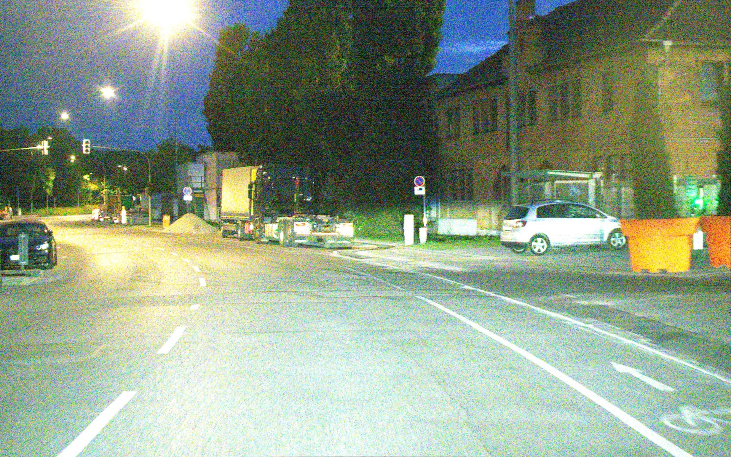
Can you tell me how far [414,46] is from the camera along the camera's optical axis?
6543 centimetres

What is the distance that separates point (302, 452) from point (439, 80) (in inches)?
2316

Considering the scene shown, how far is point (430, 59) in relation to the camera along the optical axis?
66.1 metres

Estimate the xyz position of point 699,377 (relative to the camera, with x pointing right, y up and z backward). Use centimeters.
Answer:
(314, -142, -1217)

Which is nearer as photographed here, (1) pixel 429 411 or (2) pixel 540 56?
(1) pixel 429 411

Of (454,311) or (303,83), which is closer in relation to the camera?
(454,311)

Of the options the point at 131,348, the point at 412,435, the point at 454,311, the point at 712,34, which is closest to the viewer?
the point at 412,435

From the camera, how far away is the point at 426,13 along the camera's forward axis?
2577 inches

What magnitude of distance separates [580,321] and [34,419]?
1002 cm

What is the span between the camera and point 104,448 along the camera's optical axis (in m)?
8.22

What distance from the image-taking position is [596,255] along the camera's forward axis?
37821 millimetres

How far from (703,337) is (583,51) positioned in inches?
1452

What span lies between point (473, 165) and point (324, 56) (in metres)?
15.9

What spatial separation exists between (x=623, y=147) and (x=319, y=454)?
39943 millimetres

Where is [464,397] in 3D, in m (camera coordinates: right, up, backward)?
(0.83, -1.40, -10.60)

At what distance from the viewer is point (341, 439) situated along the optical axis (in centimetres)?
857

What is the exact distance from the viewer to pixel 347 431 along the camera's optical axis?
349 inches

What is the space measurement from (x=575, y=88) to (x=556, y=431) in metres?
42.7

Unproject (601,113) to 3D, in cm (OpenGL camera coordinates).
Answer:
(877, 402, -4799)

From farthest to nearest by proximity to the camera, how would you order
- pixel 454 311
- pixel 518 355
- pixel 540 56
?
1. pixel 540 56
2. pixel 454 311
3. pixel 518 355

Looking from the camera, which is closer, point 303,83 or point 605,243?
point 605,243

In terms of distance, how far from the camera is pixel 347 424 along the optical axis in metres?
9.17

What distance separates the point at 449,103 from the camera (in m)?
64.8
